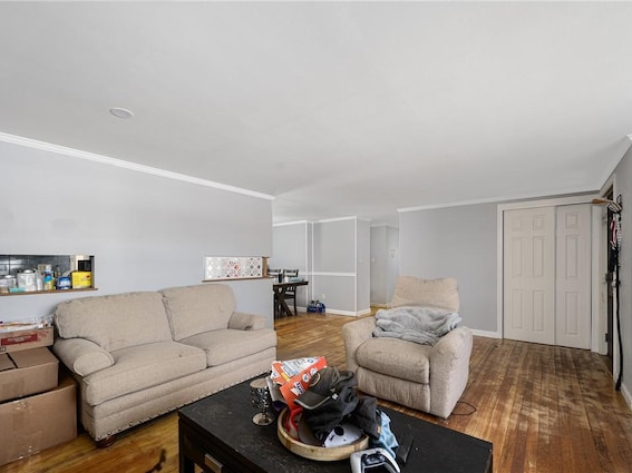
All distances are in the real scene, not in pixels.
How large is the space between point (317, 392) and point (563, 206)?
16.1 feet

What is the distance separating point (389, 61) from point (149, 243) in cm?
294

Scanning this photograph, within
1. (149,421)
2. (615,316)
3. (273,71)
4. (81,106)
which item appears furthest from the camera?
(615,316)

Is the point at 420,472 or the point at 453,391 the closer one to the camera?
the point at 420,472

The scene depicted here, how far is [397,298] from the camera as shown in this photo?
3469 millimetres

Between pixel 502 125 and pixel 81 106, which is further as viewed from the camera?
pixel 502 125

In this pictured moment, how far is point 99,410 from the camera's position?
1.98m

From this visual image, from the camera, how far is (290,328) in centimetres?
560

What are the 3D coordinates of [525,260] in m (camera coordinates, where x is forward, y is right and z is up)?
(4.83, 3.12, -0.37)

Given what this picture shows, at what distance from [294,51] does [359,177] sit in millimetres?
2396

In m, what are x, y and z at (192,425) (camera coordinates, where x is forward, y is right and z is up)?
(1.52, -0.61, -0.93)

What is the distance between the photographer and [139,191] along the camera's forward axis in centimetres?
328

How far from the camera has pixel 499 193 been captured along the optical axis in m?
4.75

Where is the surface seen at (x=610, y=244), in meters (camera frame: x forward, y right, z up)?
(3.42, 3.08, -0.08)

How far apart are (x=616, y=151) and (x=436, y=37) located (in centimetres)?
272

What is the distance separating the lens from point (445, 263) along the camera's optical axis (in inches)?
216

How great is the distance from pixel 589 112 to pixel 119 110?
10.3 feet

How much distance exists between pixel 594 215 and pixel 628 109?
2.86 metres

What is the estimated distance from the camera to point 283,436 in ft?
4.30

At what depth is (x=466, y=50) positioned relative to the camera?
149 cm

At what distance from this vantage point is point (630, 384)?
2717mm

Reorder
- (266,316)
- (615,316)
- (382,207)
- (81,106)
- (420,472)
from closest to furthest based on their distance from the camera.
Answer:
(420,472)
(81,106)
(615,316)
(266,316)
(382,207)

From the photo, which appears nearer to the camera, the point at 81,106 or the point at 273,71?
the point at 273,71
